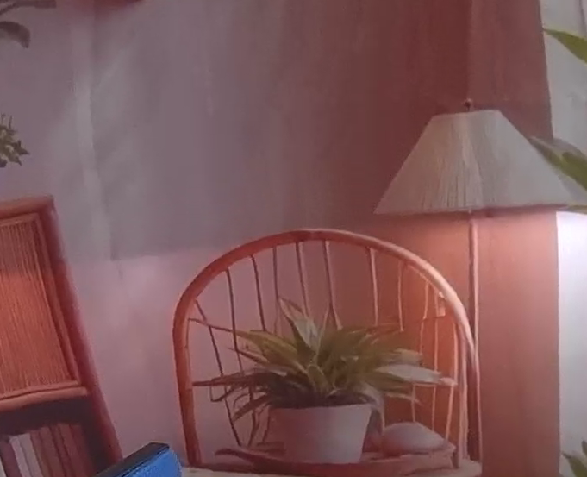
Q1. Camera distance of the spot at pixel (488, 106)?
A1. 75.1 cm.

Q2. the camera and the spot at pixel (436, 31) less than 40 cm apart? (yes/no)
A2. No.

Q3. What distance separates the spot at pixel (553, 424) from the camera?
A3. 80.6 cm.

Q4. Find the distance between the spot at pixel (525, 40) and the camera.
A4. 73.2 cm.

